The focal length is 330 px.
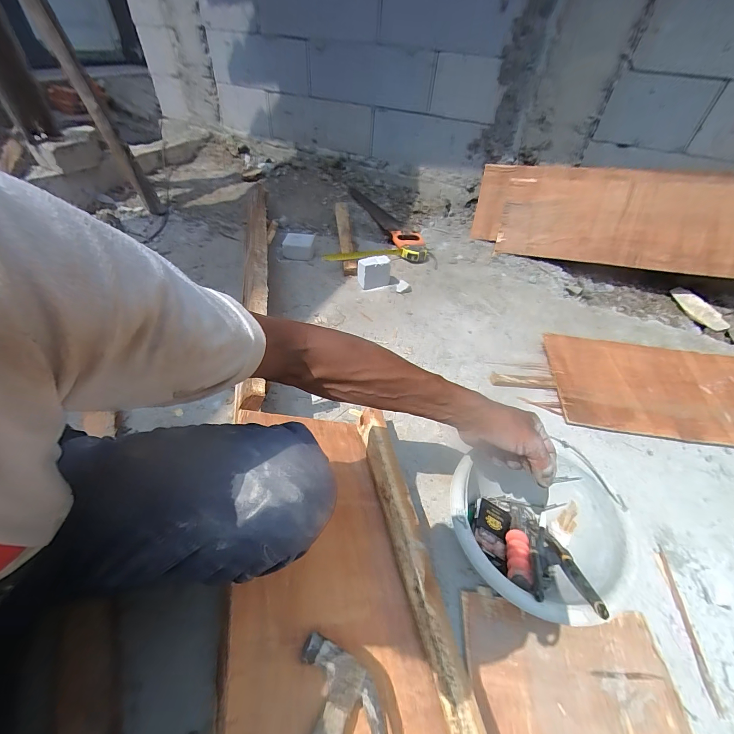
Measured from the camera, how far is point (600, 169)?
1298 millimetres

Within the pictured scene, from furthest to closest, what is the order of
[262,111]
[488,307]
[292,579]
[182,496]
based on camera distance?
1. [262,111]
2. [488,307]
3. [292,579]
4. [182,496]

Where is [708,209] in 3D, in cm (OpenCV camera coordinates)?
(122.9, -56.9, 119.0)

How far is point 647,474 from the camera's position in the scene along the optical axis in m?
0.743

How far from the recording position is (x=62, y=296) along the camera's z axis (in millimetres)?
153

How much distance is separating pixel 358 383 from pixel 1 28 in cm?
202.0

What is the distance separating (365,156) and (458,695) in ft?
6.996

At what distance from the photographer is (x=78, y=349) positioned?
0.548 ft

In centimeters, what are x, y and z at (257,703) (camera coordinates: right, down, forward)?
(-11.9, 36.6, 36.0)

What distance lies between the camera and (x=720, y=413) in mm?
859

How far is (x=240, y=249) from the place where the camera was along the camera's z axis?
56.57 inches

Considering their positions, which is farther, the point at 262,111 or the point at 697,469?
the point at 262,111

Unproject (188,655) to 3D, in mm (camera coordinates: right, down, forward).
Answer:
(-262, 426, 487)

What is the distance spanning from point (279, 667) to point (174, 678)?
21.1 centimetres

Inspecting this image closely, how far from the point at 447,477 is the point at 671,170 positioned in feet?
4.832

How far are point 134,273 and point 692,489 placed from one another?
1.062 metres

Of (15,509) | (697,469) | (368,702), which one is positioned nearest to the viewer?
(15,509)

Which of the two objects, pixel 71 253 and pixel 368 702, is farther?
pixel 368 702

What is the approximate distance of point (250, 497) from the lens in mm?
263

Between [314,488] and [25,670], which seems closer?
[314,488]

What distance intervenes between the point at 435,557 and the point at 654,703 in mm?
344

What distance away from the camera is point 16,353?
145 mm

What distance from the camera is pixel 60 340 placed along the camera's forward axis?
0.157 m
